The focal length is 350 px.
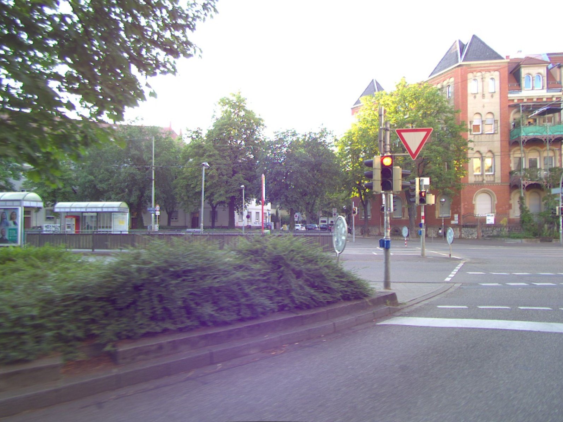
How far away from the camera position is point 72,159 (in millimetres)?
5771

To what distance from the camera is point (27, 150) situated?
4313mm

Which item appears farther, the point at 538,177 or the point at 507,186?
the point at 507,186

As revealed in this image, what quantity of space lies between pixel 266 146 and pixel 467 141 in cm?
2019

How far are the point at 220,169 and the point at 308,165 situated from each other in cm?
982

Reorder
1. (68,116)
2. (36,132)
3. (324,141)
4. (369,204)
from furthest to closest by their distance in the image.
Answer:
(369,204) > (324,141) > (68,116) > (36,132)

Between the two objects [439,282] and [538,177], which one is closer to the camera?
[439,282]

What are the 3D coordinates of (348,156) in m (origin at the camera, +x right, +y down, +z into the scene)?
(7.69, -6.07, 40.55)

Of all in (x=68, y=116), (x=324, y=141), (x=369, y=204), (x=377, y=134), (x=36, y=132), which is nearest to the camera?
(x=36, y=132)

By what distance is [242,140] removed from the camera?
122 feet

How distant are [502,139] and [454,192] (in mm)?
6654

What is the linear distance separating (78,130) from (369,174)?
6.28 metres

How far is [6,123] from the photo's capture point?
4729 mm

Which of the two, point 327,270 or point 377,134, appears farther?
point 377,134

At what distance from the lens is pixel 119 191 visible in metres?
37.2

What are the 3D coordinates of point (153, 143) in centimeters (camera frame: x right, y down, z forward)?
(-1499, -761, 3994)

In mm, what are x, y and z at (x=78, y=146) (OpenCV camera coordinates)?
(-3986, -1224, 6660)

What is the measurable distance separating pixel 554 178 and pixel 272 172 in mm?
25746

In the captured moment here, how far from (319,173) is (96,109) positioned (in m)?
29.0

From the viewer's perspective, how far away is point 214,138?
39.6 metres

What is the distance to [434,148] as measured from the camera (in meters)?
31.3

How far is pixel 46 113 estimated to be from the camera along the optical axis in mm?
4863

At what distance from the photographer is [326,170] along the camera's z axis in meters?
33.4
